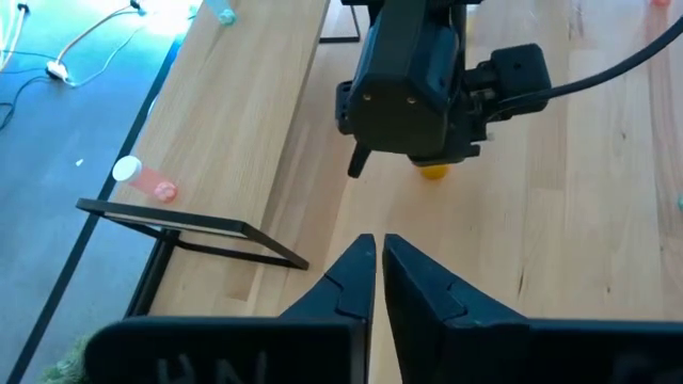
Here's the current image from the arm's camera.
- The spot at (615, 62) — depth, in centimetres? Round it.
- 47 centimetres
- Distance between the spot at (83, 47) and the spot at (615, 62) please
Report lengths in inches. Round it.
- 106 inches
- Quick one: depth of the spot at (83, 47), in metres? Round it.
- 2.12 metres
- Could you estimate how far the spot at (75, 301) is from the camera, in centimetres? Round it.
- 145 centimetres
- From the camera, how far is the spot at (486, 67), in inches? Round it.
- 12 inches
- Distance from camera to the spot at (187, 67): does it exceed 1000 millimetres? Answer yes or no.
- No
